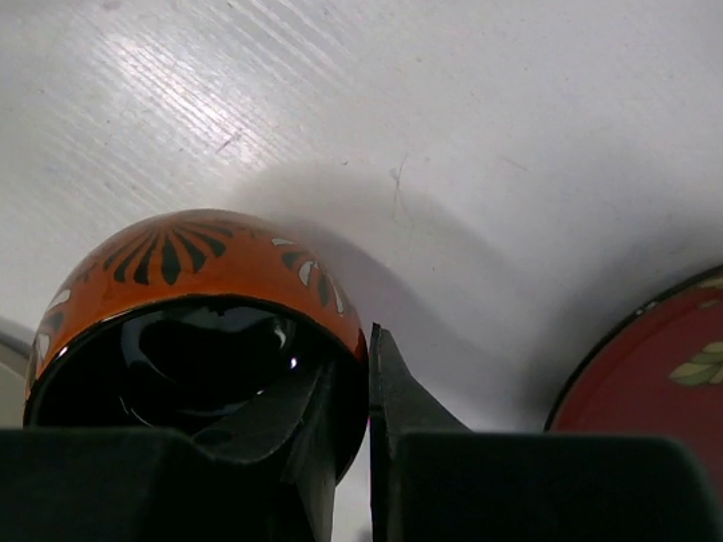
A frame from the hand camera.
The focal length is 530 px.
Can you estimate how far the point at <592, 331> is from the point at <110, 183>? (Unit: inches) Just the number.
6.9
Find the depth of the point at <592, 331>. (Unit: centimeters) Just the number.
17.7
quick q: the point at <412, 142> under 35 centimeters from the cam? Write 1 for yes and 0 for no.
1
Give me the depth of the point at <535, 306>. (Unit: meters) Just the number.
0.177
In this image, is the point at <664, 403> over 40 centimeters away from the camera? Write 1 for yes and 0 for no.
0
